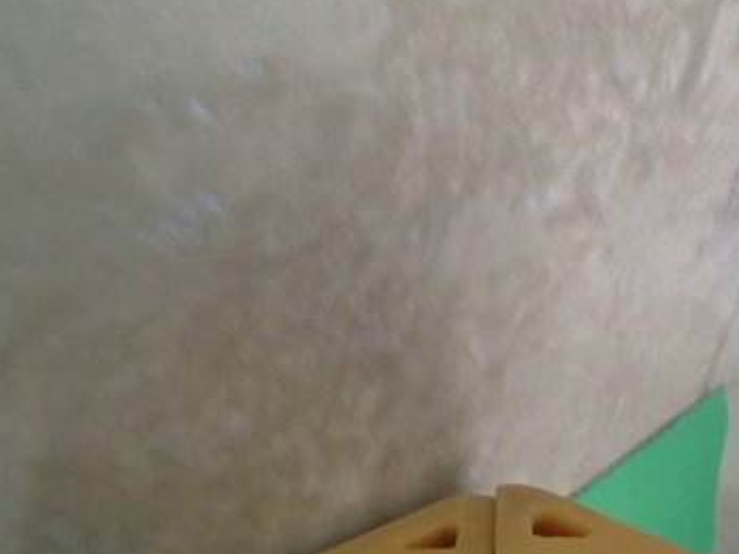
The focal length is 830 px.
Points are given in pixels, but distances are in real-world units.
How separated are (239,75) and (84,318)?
2.1 cm

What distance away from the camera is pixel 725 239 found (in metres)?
0.129

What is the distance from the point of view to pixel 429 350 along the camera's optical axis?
87 millimetres

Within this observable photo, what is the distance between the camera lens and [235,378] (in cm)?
7.2

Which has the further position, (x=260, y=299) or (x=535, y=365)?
(x=535, y=365)

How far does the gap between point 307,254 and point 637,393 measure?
0.067 meters

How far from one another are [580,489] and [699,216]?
4.4 cm

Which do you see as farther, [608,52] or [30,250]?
[608,52]

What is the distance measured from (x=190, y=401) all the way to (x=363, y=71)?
0.102ft

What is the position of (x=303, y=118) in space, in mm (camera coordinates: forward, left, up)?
(70, 5, 13)

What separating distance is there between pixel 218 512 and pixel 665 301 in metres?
0.074

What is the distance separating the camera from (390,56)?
0.244 feet

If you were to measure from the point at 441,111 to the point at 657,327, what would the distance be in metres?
0.058

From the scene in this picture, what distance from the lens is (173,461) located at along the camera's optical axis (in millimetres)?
70

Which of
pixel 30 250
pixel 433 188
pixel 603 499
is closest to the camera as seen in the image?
pixel 30 250

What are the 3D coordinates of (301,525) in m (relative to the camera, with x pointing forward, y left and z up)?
(0.081, 0.006, -0.023)

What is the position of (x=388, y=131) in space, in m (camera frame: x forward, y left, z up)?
(0.076, -0.002, 0.013)

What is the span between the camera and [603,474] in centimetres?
11.9

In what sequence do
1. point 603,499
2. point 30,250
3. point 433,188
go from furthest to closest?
point 603,499
point 433,188
point 30,250

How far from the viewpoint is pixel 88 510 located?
0.066m

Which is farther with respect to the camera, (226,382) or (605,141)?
(605,141)

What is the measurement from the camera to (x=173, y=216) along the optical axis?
0.065 meters

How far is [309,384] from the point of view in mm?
78
